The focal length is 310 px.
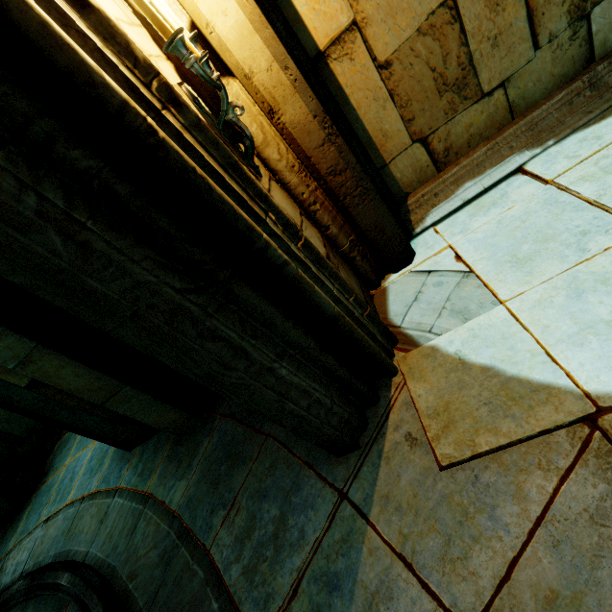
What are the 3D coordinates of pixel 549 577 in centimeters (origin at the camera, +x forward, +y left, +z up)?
(124, -98, -110)

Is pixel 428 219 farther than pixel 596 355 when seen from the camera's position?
Yes

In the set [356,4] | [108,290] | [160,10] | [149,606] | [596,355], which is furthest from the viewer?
[149,606]

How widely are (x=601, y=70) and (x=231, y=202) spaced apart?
3.14 meters

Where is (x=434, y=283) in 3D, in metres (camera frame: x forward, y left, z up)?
(2.51, -1.05, 0.18)

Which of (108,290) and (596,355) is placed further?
(596,355)

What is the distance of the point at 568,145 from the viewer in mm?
2429

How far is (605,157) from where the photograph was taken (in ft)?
7.07

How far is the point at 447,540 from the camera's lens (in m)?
1.51

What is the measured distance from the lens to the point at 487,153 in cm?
271

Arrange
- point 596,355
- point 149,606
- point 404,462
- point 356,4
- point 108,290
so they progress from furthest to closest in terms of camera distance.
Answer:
point 149,606 > point 356,4 > point 404,462 > point 596,355 > point 108,290

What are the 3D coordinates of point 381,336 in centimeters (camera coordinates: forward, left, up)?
(230, -57, -23)

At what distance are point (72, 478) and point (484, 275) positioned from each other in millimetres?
6355

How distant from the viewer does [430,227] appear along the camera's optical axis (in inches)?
115

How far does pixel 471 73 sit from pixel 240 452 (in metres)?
3.71

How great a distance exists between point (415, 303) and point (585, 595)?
1762 mm

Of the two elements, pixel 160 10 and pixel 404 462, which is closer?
pixel 160 10

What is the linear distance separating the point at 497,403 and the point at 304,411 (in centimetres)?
107

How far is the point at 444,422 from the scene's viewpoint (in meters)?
1.81

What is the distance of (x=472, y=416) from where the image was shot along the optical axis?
1.74 meters

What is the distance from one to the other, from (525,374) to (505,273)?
0.78 m

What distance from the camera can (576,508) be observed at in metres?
1.30

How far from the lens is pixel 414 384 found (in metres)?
2.07
